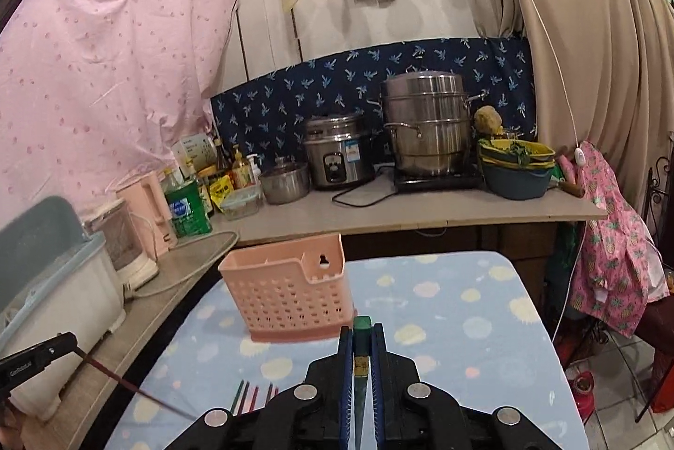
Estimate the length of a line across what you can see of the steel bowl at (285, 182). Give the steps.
Physical size: about 17.3 cm
Edge pixels: (261, 186), (309, 175)
Size in the image = sqrt((309 - 261)^2 + (186 - 175)^2) = 49 px
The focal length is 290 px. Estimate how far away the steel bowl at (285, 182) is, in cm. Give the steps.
Depth = focal length * physical size / size in the image = 290 * 17.3 / 49 = 102.4 cm
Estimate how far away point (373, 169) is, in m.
1.030
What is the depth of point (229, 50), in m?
1.024
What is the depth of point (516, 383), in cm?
30.4
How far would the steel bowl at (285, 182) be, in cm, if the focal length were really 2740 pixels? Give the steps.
Depth = focal length * physical size / size in the image = 2740 * 17.3 / 49 = 967.4 cm
